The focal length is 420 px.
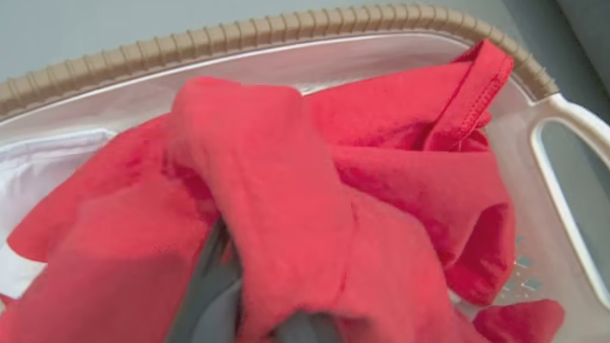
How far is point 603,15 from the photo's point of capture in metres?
0.389

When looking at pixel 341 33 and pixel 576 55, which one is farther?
pixel 576 55

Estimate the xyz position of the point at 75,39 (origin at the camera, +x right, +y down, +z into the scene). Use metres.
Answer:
(-0.168, -0.098, 0.293)

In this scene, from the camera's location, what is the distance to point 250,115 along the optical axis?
0.351 feet

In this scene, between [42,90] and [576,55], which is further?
[576,55]

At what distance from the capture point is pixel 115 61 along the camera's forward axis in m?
0.148

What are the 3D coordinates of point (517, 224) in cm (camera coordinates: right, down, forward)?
(11.4, 2.9, 24.3)

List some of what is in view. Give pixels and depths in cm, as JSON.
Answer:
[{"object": "plain white sheet", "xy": [9, 175], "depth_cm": 14.6}]

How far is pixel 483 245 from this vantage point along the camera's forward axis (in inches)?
8.56

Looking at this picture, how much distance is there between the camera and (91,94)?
0.498ft

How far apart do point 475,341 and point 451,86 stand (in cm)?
11.4

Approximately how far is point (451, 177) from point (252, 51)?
0.104 metres

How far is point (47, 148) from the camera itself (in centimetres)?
15.5

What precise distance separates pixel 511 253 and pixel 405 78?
10.2 cm

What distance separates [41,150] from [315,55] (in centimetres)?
12.4

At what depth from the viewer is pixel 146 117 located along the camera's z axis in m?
0.178

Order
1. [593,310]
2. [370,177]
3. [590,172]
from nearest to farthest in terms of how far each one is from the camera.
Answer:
[370,177] → [593,310] → [590,172]

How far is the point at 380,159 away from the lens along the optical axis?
189 mm
